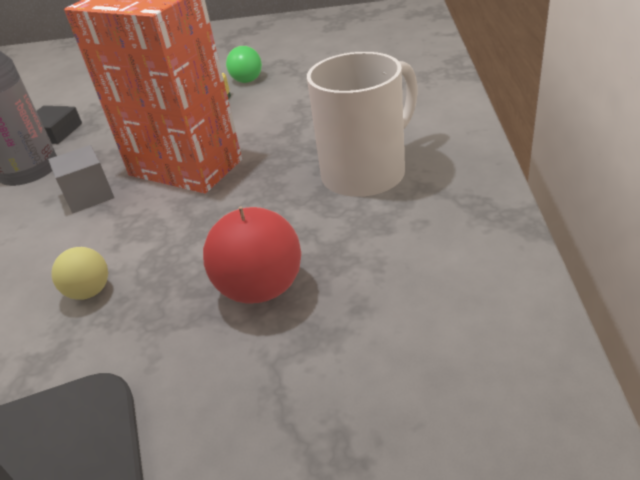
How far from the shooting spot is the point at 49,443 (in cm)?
34.6

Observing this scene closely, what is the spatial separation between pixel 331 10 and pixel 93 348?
659 mm

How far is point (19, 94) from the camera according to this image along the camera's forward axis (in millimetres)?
565

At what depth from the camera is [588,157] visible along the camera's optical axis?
80.3 centimetres

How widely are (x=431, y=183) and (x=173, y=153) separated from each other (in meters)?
0.23

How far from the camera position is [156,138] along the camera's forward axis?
0.53 m

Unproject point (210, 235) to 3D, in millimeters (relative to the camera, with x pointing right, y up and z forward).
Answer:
(-75, 3, 406)

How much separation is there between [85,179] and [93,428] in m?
0.26

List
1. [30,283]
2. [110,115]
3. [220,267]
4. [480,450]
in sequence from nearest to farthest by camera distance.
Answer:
1. [480,450]
2. [220,267]
3. [30,283]
4. [110,115]

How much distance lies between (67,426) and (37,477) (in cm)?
3.2

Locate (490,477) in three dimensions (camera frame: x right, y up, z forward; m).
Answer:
(0.089, -0.124, 0.309)

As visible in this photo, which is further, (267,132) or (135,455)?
(267,132)

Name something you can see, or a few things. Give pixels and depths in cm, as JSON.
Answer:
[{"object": "box", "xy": [159, 88], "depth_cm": 48.9}]

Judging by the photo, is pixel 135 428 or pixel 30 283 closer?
pixel 135 428

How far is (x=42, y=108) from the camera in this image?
0.68 meters

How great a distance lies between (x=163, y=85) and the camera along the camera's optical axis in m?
0.48

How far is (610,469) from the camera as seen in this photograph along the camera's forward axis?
30.4 cm

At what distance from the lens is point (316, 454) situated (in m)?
0.33
